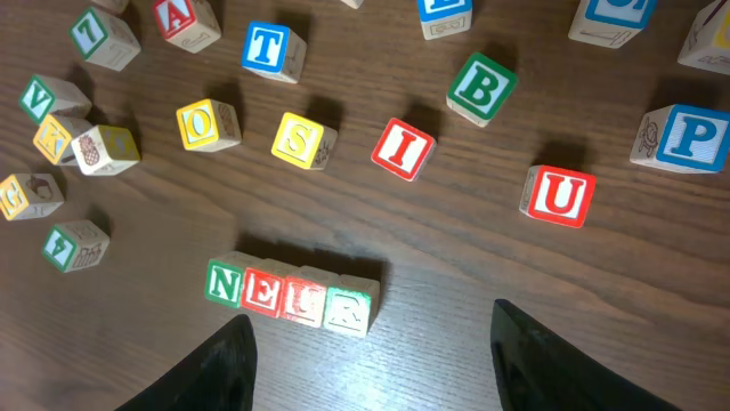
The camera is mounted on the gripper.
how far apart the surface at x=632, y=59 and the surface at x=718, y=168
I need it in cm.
7.7 centimetres

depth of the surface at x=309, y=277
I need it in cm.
25.5 centimetres

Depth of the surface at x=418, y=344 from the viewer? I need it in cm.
26.2 centimetres

